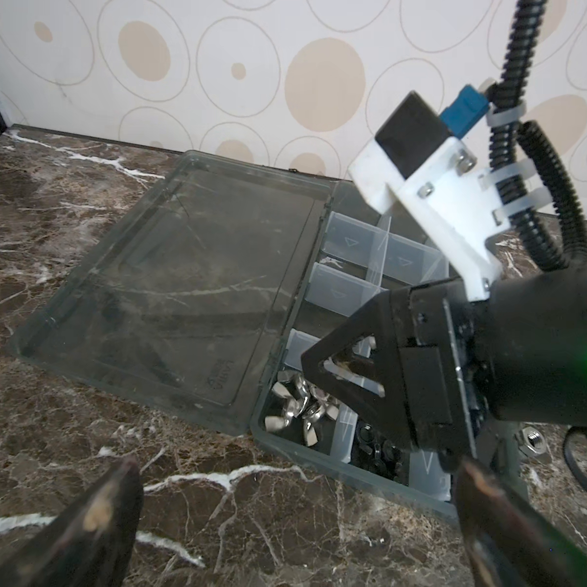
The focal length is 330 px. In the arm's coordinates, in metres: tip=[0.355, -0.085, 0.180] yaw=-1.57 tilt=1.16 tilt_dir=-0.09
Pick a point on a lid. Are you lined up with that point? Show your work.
Lid: pixel (161, 323)
Where the gripper would land if lowered vertically: (248, 536)
Gap right in the image: about -0.094 m
Gap up in the image: about 0.150 m
Image right, in the arm's axes = (cos(yaw), sin(yaw)) = (cos(-1.57), sin(-1.57)) = (0.001, -1.000)
Image up, in the arm's axes = (-sin(yaw), cos(yaw)) = (1.000, 0.001)
Move = gap right * image right + gap up * image up = -0.094 * (0.001, -1.000) + 0.150 * (1.000, 0.001) = (0.150, 0.094) m
Goal = tip + move = (0.355, -0.085) + (0.150, 0.094) = (0.505, 0.009) m
Length of the move = sqrt(0.150^2 + 0.094^2) = 0.177 m
Lined up (within 0.02 m)? 0.177 >= 0.02, so no
